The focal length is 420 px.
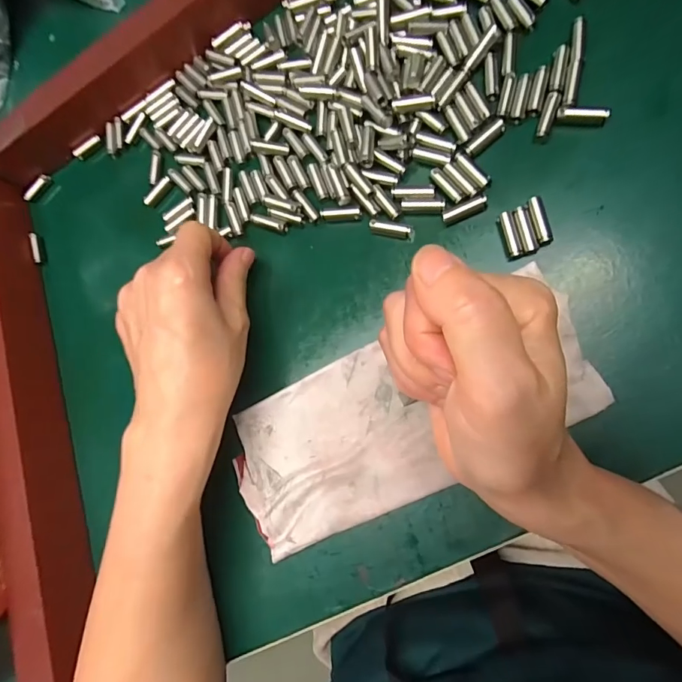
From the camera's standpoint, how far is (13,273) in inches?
11.97

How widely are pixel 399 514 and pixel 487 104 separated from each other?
234mm

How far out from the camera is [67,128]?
336mm

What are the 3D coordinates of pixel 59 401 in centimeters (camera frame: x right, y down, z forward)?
(-19.8, 4.3, 29.7)

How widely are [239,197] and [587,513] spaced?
25.4 centimetres

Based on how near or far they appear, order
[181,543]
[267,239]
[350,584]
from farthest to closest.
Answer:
1. [267,239]
2. [350,584]
3. [181,543]

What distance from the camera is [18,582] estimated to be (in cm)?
24.4

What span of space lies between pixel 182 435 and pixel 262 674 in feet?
1.352

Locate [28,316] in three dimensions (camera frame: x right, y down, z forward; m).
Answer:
(-0.222, -0.017, 0.299)

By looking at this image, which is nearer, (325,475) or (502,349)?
(502,349)

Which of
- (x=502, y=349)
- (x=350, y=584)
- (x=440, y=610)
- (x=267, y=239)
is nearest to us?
(x=502, y=349)

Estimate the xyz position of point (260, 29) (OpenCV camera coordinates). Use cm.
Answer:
(-5.5, -21.4, 29.0)

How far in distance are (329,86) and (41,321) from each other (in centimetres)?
25.9

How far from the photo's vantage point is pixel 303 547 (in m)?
0.235

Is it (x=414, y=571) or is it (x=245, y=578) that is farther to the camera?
(x=245, y=578)

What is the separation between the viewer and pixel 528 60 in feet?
0.771

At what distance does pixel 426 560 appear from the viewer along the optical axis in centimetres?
22.2

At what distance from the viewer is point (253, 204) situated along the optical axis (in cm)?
27.6

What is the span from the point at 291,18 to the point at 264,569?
0.349m

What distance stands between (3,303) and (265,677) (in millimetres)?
455

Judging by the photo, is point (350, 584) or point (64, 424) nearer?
point (350, 584)

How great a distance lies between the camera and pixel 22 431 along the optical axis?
0.265 metres

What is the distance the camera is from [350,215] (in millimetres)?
254
